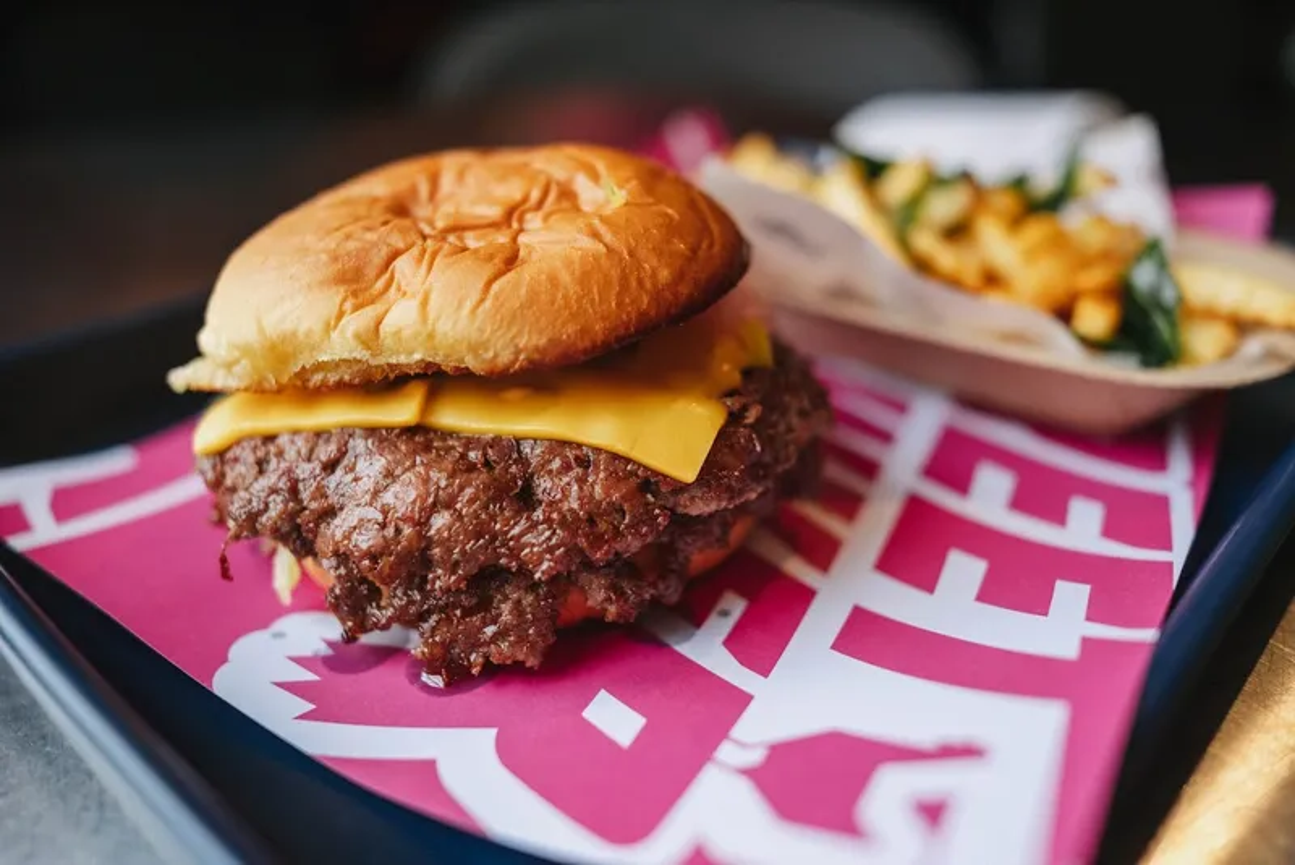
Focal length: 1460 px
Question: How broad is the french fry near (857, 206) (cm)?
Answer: 1.0 centimetres

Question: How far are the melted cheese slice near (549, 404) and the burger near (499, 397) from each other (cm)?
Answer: 1.0 centimetres

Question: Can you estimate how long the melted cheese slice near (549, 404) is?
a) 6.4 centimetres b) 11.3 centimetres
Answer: b

